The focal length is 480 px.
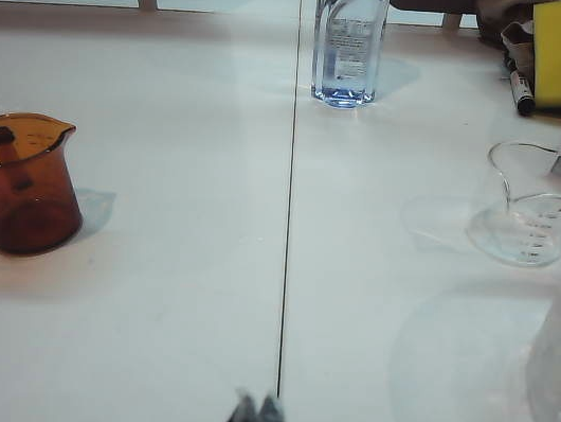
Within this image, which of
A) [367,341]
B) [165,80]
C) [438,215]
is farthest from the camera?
[165,80]

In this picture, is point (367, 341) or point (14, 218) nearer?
point (367, 341)

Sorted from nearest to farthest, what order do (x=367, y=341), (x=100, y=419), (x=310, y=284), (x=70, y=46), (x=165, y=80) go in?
(x=100, y=419) → (x=367, y=341) → (x=310, y=284) → (x=165, y=80) → (x=70, y=46)

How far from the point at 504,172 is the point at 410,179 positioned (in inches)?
3.08

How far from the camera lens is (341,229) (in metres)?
0.309

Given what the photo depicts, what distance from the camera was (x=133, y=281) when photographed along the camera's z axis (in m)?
0.270

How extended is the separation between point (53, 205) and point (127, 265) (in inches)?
2.07

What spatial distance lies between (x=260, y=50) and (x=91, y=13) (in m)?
0.240

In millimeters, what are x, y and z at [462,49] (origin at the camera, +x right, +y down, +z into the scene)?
(221, -197, 582)

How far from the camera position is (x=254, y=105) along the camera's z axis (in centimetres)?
44.6

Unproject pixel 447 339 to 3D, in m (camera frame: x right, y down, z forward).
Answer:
(0.085, 0.066, 0.242)

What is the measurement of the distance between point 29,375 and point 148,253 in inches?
3.48

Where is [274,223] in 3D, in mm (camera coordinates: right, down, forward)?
(-4, 8, 313)

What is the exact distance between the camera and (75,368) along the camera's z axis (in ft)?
0.743

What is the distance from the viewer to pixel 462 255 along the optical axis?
293 millimetres

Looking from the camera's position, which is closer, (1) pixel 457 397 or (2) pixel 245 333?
(1) pixel 457 397

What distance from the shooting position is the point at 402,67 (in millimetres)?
533

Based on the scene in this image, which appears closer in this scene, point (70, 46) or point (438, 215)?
point (438, 215)

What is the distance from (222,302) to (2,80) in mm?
356

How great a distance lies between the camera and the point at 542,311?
0.259m

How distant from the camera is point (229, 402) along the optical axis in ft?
0.701

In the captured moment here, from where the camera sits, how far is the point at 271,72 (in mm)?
508

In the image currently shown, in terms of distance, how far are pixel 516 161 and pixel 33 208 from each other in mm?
345
